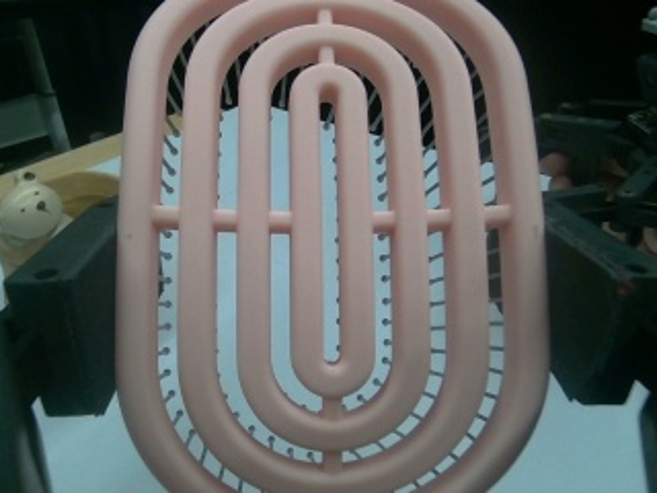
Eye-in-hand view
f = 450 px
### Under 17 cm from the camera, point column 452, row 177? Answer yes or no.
yes

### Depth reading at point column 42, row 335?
6.0 cm

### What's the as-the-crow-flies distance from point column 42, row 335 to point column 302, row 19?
7.0 cm

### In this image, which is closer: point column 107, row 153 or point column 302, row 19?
point column 302, row 19

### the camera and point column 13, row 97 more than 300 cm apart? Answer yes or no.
no

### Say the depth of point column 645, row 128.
25.5 cm

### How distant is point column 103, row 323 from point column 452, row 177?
6.1 cm

